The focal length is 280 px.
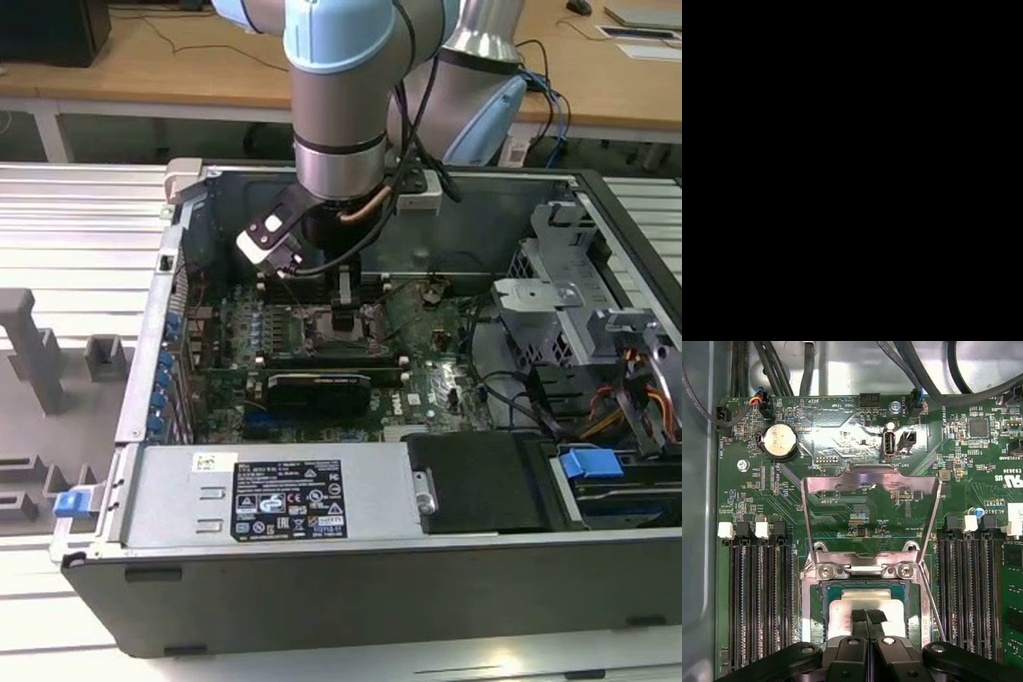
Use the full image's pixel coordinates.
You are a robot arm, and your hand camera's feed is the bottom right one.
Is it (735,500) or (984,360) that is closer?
(735,500)

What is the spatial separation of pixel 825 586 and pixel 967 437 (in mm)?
126

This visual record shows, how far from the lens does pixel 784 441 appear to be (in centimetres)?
16.8

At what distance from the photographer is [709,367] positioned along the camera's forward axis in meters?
0.168

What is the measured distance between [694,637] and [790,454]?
11.5 cm

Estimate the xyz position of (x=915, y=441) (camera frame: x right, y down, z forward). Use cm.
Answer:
(3.7, -4.1, 16.7)

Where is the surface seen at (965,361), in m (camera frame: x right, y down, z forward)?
(0.077, -0.103, 0.193)

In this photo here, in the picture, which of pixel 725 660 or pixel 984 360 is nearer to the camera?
pixel 725 660

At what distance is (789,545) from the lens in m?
0.168

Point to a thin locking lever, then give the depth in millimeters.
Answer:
(934, 608), 166 millimeters

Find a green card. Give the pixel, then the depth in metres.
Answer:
(1022, 611), 0.146 metres

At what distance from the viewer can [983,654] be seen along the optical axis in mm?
163

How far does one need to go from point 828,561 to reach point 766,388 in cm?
12.5

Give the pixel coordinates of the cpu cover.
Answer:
(868, 479)

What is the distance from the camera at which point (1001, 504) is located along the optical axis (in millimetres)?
172

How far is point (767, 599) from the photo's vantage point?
6.52 inches

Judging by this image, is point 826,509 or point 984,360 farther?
point 984,360

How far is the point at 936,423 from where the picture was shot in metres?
0.176

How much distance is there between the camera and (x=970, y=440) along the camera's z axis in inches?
6.91

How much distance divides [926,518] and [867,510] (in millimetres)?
35
